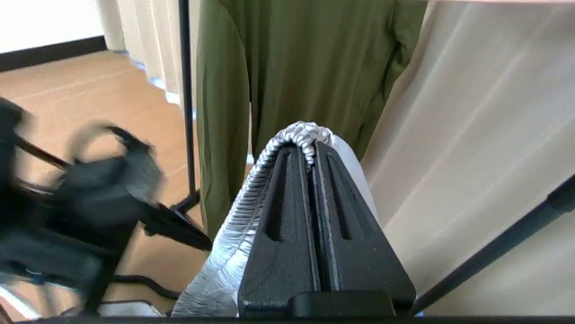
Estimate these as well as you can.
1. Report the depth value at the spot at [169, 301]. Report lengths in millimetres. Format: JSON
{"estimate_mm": 842}
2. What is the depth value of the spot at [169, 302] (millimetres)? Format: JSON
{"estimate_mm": 841}
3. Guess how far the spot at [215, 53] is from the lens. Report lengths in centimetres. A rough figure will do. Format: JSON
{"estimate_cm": 34}
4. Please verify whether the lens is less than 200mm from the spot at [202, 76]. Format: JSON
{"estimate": false}
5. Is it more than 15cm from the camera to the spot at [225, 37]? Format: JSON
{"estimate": true}
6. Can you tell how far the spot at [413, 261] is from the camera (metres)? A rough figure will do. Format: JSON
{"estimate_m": 0.92}
